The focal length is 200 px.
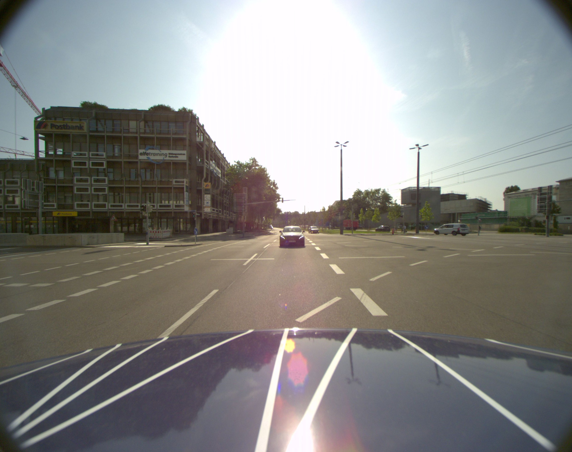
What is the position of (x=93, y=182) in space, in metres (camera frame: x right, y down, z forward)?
(-30.66, -7.19, 31.87)

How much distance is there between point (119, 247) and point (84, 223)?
34.9 m

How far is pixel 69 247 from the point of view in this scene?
552 inches

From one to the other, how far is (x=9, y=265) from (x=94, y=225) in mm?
42202

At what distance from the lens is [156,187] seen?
3267 cm

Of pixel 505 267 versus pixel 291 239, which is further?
pixel 291 239

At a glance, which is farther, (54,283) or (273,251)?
(273,251)

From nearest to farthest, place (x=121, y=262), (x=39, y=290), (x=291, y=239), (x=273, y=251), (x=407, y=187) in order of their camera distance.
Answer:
(x=39, y=290) < (x=121, y=262) < (x=273, y=251) < (x=291, y=239) < (x=407, y=187)

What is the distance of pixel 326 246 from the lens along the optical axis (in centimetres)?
1468

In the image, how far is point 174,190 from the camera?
3363 cm

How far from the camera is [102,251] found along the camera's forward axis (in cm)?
1329

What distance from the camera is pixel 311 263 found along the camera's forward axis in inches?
342

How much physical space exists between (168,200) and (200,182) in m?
5.99

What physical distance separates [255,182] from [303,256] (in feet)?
102

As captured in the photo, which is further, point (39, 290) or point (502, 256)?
point (502, 256)

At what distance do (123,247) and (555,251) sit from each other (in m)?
27.9

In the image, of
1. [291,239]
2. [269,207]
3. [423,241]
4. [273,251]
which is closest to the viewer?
[273,251]

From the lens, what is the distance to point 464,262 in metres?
8.35

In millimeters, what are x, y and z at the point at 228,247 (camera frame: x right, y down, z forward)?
(-4356, 1440, 14872)

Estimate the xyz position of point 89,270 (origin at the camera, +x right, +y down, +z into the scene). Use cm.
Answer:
(-777, 167, 789)

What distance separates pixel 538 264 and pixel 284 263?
388 inches

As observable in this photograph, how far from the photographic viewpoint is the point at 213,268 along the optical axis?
7900 millimetres

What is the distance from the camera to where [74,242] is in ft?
46.9
